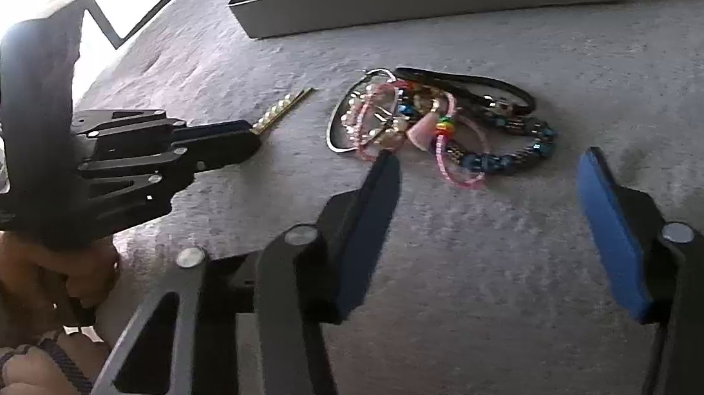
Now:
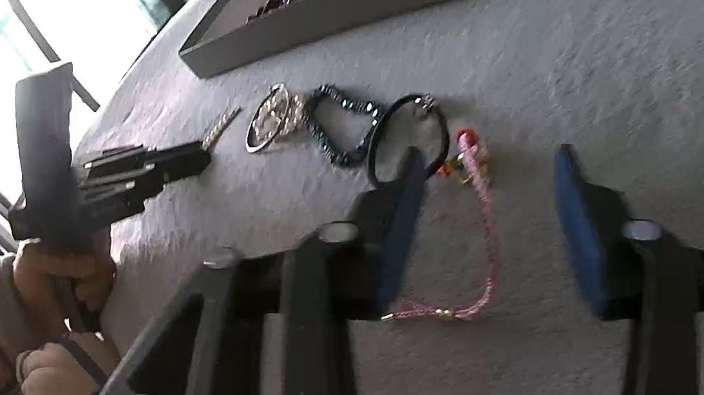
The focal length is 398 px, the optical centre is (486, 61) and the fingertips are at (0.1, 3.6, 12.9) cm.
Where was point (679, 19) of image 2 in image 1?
out of view
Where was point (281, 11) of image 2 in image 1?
out of view
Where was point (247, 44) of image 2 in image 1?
[321, 8]
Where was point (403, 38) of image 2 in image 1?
[552, 41]
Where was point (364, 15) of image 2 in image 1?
[490, 1]
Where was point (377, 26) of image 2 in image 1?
[507, 17]
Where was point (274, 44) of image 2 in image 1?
[360, 13]
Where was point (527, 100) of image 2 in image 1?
out of view
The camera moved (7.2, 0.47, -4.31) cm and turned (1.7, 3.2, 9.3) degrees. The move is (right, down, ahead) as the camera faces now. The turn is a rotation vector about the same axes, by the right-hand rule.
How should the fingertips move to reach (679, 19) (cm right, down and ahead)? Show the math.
In image 1: out of view, so can't triangulate
Depth by eye ≈ 17.5 cm
Right of the camera ≈ 9.3 cm
Down from the camera ≈ -2.0 cm
Offset = (right, down, depth) − fingertips = (9.3, -2.0, 17.5) − (0.1, 3.6, 12.9) = (9.2, -5.6, 4.6) cm
Between the fingers? no
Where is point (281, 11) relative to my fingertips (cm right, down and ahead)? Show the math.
In image 1: out of view, so can't triangulate
Depth by eye ≈ 25.7 cm
Right of the camera ≈ -14.7 cm
Down from the camera ≈ -3.6 cm
Offset = (right, down, depth) − fingertips = (-14.7, -3.6, 25.7) − (0.1, 3.6, 12.9) = (-14.8, -7.2, 12.8) cm
Between the fingers? no
